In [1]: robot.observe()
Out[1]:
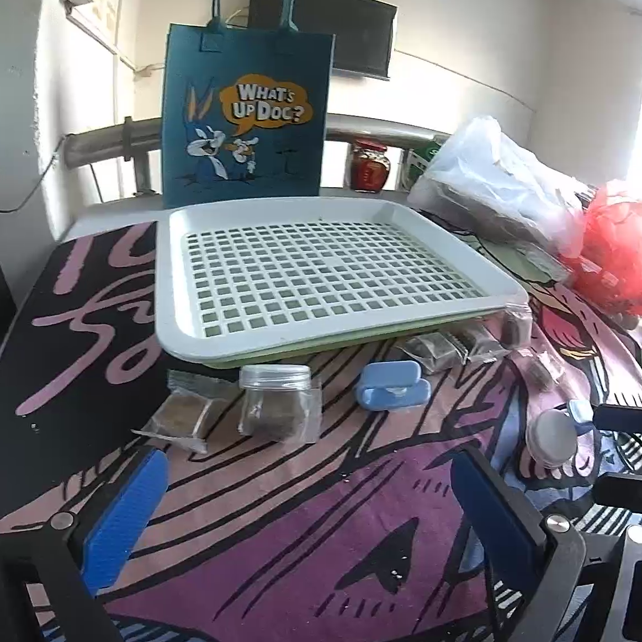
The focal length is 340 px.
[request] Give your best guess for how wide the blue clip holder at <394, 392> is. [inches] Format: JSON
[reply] {"estimate_in": 1.1}
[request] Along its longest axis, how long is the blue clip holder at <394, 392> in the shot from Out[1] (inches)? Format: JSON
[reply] {"estimate_in": 1.8}
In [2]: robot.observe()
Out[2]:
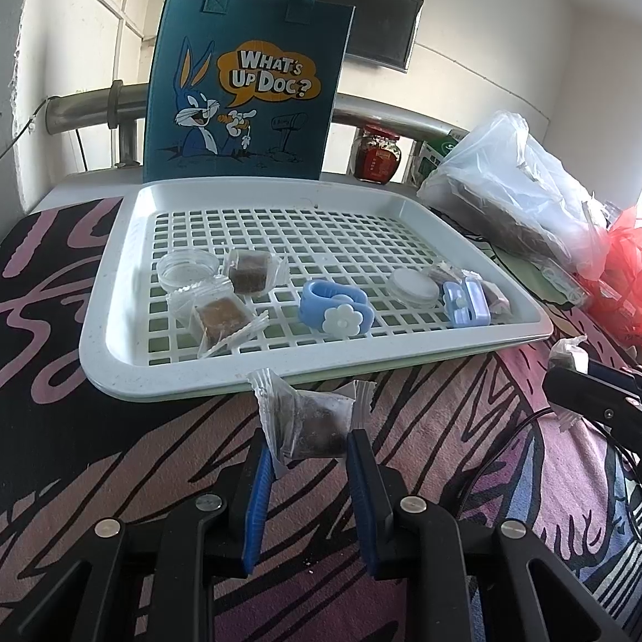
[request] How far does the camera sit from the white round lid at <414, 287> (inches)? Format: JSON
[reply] {"estimate_in": 9.1}
